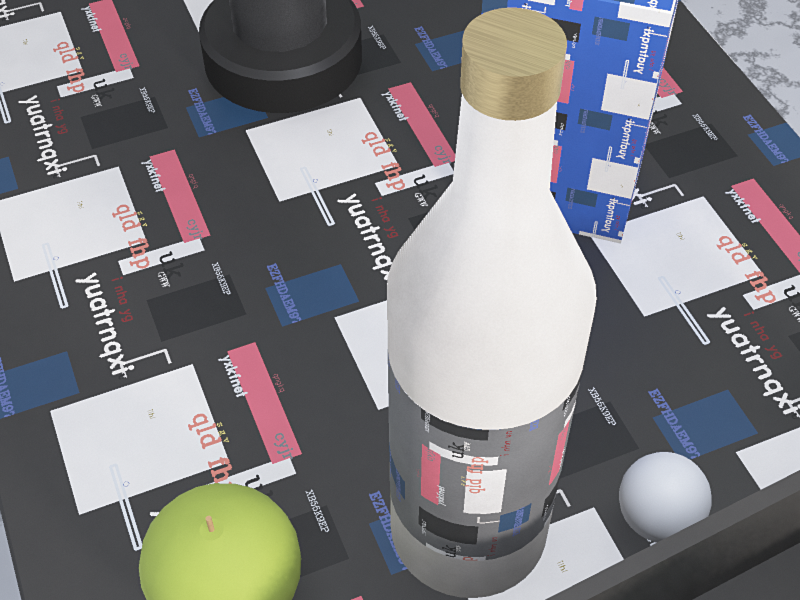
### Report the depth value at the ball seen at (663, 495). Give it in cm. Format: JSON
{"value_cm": 54.9}

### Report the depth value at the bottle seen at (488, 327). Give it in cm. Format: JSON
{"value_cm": 40.5}

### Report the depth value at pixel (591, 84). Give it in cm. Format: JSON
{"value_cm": 60.7}

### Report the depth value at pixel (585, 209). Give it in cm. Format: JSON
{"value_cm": 67.9}

